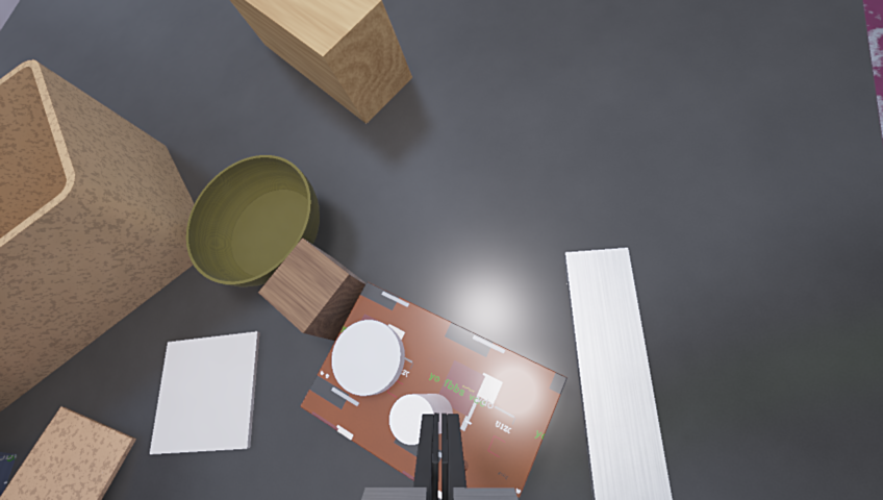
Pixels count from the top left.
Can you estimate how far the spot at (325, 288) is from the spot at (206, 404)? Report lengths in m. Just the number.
0.122

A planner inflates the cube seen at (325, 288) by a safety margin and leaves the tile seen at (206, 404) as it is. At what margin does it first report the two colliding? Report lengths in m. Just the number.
0.031

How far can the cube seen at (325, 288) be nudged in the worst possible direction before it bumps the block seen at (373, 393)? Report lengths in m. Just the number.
0.004

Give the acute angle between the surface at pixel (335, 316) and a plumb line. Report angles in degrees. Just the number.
0

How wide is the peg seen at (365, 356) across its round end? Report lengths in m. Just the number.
0.039

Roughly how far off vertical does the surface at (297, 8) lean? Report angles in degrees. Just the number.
90

